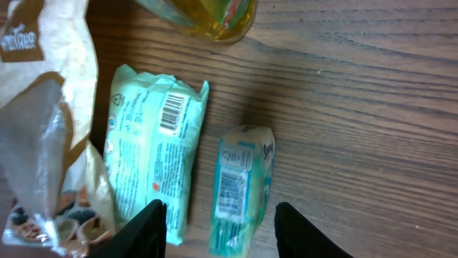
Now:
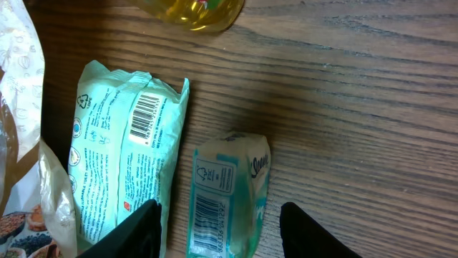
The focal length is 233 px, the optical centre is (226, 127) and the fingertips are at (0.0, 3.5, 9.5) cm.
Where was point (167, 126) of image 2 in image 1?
[191, 120]
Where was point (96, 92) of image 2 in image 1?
[129, 92]
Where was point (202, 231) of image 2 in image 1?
[225, 200]
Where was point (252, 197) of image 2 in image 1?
[263, 174]
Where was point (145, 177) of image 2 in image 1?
[173, 162]
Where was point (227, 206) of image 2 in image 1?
[246, 179]
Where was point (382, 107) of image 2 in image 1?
[363, 105]
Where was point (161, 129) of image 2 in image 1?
[187, 122]
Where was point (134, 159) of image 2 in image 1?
[164, 147]
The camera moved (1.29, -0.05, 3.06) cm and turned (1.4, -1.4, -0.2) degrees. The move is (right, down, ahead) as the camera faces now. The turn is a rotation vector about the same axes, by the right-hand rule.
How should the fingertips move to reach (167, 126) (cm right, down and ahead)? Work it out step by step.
Same point in image 1: (191, 120)
Lens distortion: small
Corrected for the turn = (191, 120) rotated by (-1.4, 1.4, 0.2) degrees = (197, 126)
Disparity in x = 197 - 167 = 30 px
Pixels from centre = 197 - 226 = -29 px
Depth = (focal length * move right - pixels from centre * move ahead) / disparity = (233 * 1.29 - (-29) * 3.06) / 30 = (300.57 - (-88.74)) / 30 = 389.31 / 30 = 13.0 cm
Right of the camera = (x - centre x) * depth / focal length = (167 - 226) * 13.0 / 233 = -3.3 cm
Down from the camera = (y - centre y) * depth / focal length = (126 - 127) * 13.0 / 233 = -0.1 cm
From the fingertips = (right, down, depth) - fingertips = (-3.3, -0.1, 13.0) - (0.0, 3.5, 9.5) = (-3.3, -3.6, 3.5) cm
Between the fingers? no
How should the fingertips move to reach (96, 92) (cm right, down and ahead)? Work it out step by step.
Same point in image 1: (129, 92)
Lens distortion: small
Corrected for the turn = (129, 92) rotated by (-1.4, 1.4, 0.2) degrees = (136, 98)
Disparity in x = 136 - 96 = 40 px
Pixels from centre = 136 - 226 = -90 px
Depth = (focal length * move right - pixels from centre * move ahead) / disparity = (233 * 1.29 - (-90) * 3.06) / 40 = (300.57 - (-275.4)) / 40 = 575.97 / 40 = 14.4 cm
Right of the camera = (x - centre x) * depth / focal length = (96 - 226) * 14.4 / 233 = -8.0 cm
Down from the camera = (y - centre y) * depth / focal length = (92 - 127) * 14.4 / 233 = -2.2 cm
From the fingertips = (right, down, depth) - fingertips = (-8.0, -2.2, 14.4) - (0.0, 3.5, 9.5) = (-8.0, -5.7, 4.9) cm
Between the fingers? no
